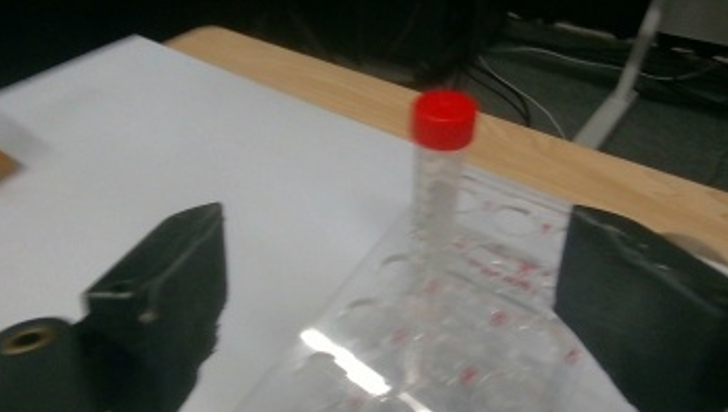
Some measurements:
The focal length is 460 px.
In the real scene, the rack at pixel (427, 373) and the red-capped tube at pixel (440, 166) are separated by 6 cm, point to point.
Relative to the camera, the rack at pixel (427, 373) sits at a depth of 14 cm.
Between the spot at (67, 302) and the red-capped tube at pixel (440, 166), the greater distance from the camera belongs to the spot at (67, 302).
Along the camera's viewing axis, the spot at (611, 3) is 178 cm out.
Judging by eye, the spot at (178, 189) is 31 cm from the camera.
In the depth comparison of the spot at (289, 193) and the spot at (218, 295), the closer one is the spot at (218, 295).
The estimated depth of the spot at (296, 295) from the camera is 24 cm.
